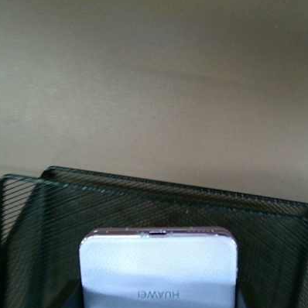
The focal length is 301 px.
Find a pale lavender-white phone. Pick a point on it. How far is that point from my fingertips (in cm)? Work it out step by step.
Where the fingertips would meet: pixel (162, 292), depth ≈ 16.4 cm
Pale lavender-white phone: pixel (158, 291), depth ≈ 14.5 cm
Forward = object depth - fingertip depth = 14.5 - 16.4 = -1.9 cm
Right of the fingertips ≈ -0.1 cm
Down from the fingertips ≈ -0.8 cm
Total distance = √(forward² + right² + down²) = √((-1.9)² + (-0.1)² + (-0.8)²) = 2.1 cm
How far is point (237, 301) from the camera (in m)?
0.145
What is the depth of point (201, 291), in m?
0.144
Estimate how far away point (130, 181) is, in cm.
26.1
